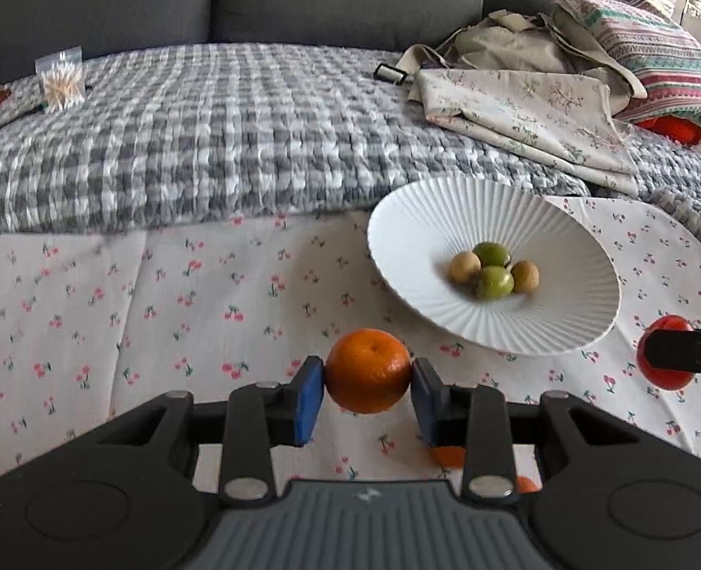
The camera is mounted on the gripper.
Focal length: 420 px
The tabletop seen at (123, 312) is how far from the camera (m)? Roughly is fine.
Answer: 0.29 m, roughly.
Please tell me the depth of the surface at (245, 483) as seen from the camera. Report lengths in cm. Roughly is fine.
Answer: Roughly 6 cm.
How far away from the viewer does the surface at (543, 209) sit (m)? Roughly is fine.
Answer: Somewhere near 0.37 m.
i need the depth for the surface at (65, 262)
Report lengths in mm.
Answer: 321 mm, roughly.
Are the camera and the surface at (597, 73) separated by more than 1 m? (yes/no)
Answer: no
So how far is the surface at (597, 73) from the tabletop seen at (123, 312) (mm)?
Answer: That's roughly 713 mm.
